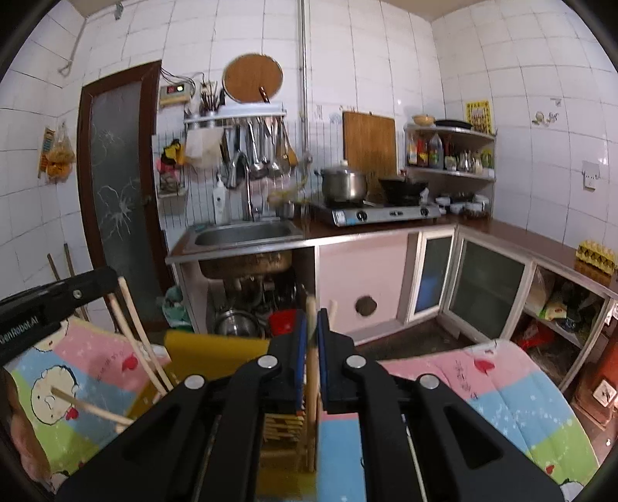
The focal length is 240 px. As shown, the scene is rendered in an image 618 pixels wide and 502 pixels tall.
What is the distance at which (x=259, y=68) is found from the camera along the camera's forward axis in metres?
1.114

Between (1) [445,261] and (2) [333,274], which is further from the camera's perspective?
(1) [445,261]

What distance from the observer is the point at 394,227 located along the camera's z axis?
1115 millimetres

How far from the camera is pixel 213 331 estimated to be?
1.128m

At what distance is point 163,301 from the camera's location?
114.8 centimetres

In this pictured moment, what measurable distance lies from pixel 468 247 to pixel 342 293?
2.666 feet

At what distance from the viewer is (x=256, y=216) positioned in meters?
1.385

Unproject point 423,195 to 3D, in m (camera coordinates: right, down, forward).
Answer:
(0.813, -0.419, 1.537)

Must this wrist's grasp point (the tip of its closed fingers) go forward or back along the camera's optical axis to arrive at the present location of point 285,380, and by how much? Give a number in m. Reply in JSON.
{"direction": "back", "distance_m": 0.060}

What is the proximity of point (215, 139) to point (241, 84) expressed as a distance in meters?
0.415

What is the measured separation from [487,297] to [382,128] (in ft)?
4.357

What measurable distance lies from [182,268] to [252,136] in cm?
82.2

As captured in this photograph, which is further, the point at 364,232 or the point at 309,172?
the point at 309,172

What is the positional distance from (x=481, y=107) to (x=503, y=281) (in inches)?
54.67

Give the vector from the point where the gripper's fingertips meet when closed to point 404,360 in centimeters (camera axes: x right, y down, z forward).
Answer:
(15.0, 13.4, 20.1)

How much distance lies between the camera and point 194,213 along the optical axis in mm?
1314

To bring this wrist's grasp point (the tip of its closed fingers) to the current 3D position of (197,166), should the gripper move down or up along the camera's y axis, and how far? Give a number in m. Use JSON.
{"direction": "up", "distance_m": 0.506}

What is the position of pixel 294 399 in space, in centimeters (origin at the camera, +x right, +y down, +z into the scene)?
(-0.5, 4.3, 6.0)

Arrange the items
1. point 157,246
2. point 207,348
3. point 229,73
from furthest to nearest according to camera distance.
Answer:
point 157,246
point 229,73
point 207,348

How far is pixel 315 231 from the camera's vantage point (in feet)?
3.506

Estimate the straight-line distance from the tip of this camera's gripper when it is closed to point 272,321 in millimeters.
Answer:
1174

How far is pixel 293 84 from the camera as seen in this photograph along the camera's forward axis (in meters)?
1.235

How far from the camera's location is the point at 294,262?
4.170 feet

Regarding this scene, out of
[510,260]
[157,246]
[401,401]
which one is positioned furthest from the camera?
[157,246]

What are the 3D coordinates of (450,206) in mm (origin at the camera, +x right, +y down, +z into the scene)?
(1070, -359, 1560)

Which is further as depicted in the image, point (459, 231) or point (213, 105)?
point (459, 231)

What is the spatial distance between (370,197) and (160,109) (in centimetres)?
142.8
